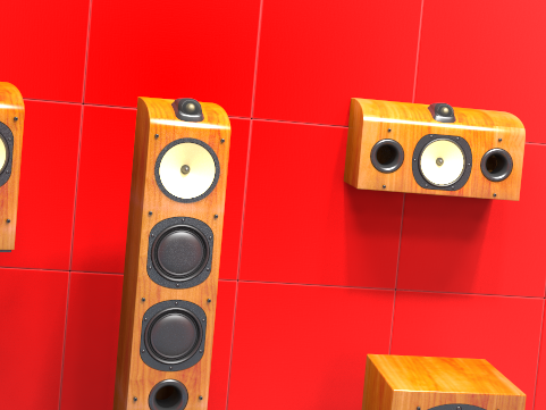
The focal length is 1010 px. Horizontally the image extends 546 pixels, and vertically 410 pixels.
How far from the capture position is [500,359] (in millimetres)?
3245

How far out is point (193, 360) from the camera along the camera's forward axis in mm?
2590

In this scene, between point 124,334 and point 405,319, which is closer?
point 124,334

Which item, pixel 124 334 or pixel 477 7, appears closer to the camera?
pixel 124 334

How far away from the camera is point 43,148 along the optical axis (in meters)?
3.02

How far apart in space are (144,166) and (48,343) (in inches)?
33.2

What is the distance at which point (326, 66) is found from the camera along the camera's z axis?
10.1ft

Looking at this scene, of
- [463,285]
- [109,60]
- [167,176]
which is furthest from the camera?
[463,285]

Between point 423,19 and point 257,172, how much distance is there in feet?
2.30

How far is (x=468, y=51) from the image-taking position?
3115 mm

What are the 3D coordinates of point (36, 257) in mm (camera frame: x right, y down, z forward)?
(-695, 152, 3057)

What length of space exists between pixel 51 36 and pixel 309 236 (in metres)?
0.97

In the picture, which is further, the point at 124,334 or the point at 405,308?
the point at 405,308

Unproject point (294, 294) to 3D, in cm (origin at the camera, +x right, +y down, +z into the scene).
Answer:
(7, 28, 315)

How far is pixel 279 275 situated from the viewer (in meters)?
3.14

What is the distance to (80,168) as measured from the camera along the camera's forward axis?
3.04m

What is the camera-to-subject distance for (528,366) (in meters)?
3.26

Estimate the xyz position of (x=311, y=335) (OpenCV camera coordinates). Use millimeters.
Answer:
(122, 407, 3171)

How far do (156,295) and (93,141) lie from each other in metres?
0.69

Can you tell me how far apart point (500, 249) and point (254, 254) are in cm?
79

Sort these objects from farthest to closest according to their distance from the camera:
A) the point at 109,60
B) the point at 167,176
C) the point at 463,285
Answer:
the point at 463,285
the point at 109,60
the point at 167,176

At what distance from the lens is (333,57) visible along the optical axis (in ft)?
10.1

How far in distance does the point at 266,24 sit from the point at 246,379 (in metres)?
1.10
